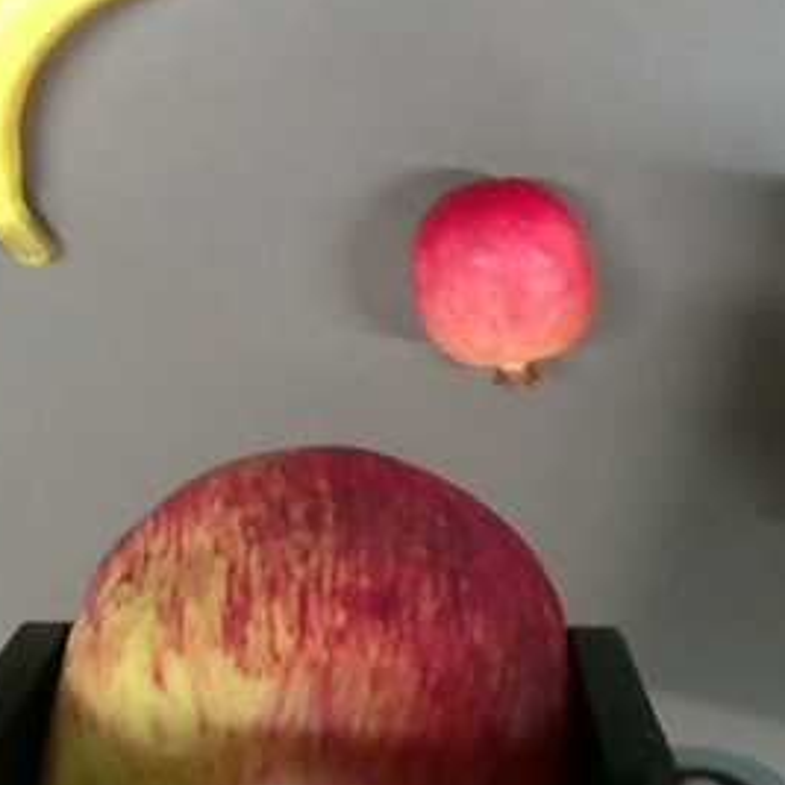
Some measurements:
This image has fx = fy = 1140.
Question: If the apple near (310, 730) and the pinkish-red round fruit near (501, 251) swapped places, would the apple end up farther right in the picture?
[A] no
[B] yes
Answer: [B]

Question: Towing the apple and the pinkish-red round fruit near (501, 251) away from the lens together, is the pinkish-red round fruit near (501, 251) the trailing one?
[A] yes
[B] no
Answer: [B]

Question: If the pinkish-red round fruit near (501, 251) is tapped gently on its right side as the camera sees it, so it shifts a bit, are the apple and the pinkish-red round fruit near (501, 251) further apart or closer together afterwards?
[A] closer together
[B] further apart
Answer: [A]

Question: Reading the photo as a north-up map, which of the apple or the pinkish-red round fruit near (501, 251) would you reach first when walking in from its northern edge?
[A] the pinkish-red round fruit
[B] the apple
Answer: [A]

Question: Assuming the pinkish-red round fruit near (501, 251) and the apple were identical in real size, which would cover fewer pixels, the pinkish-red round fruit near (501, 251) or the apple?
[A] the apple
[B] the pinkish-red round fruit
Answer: [B]

